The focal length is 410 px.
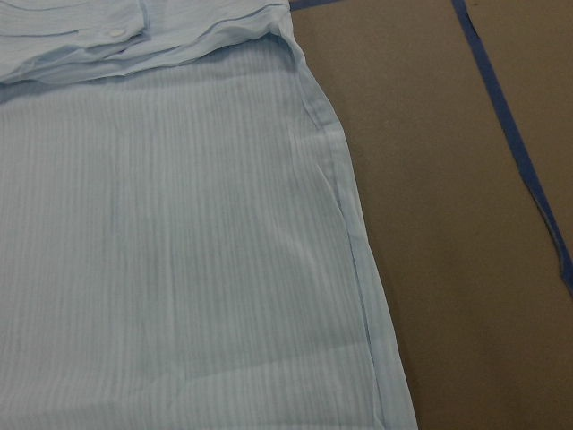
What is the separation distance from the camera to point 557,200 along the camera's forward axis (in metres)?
0.257

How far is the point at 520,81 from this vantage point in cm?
29.3

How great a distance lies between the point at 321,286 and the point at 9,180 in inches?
9.70

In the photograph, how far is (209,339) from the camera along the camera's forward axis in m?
0.249

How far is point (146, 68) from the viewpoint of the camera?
1.090 feet

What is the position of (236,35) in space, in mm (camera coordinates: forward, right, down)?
(330, -40, -142)

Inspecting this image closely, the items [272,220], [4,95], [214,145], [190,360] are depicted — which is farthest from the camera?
[4,95]

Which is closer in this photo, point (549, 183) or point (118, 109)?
point (549, 183)

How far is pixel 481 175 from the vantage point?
0.885ft

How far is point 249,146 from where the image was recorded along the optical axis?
0.297 metres

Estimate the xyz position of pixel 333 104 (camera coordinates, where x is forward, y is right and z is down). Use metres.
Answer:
(0.305, 0.034, -0.080)

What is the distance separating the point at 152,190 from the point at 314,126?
0.123 m

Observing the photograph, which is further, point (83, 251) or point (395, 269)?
point (83, 251)

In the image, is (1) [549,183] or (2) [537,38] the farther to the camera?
(2) [537,38]

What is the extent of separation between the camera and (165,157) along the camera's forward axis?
30.2 centimetres

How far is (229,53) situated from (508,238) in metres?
0.244

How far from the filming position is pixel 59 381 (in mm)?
249

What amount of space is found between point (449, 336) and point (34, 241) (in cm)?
27.8

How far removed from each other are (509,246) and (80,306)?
10.67 inches

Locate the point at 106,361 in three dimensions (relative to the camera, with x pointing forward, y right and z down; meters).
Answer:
(0.251, -0.110, 0.090)

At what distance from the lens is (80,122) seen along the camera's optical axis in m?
0.323

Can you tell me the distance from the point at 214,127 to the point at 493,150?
195 mm

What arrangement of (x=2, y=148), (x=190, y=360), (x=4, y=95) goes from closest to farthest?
1. (x=190, y=360)
2. (x=2, y=148)
3. (x=4, y=95)
